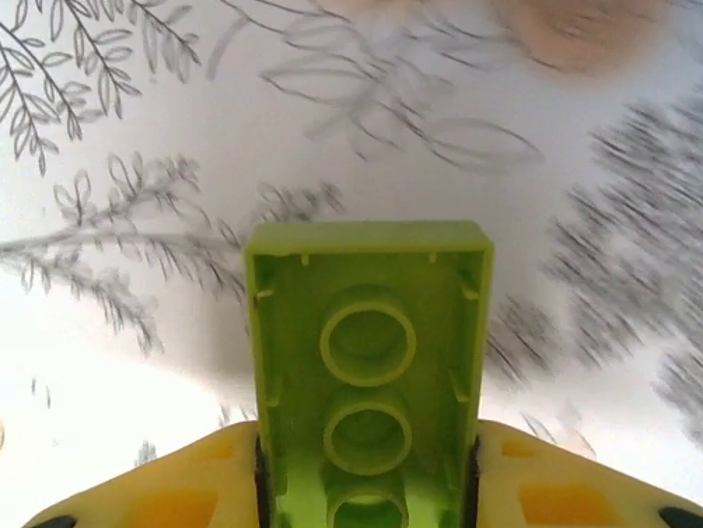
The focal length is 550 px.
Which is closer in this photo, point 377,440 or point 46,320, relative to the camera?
point 377,440

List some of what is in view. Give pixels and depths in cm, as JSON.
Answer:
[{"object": "flowered desk", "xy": [70, 266], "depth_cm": 10.4}, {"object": "lime-green brick", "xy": [369, 350], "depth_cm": 7.9}]

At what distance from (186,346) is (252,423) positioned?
26mm

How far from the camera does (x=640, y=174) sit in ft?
0.327

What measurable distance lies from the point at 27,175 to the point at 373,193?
0.063 m

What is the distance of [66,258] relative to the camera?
10.3 cm

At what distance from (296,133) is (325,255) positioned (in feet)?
0.105

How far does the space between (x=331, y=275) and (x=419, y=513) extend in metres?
0.045

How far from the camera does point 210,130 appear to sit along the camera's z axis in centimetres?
9.7

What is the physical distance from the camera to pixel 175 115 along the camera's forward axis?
0.096 m

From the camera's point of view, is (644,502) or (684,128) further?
(684,128)

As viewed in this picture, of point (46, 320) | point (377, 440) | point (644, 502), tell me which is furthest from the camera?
point (46, 320)

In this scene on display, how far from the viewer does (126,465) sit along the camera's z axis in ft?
0.379

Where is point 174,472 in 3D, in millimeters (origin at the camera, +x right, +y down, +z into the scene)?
(-24, 28, 74)

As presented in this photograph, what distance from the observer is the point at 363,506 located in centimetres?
9.0

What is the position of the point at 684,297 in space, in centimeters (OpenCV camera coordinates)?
(6.5, 0.7, 10.6)

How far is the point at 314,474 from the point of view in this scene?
0.288ft

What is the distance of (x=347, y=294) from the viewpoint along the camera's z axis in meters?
0.075
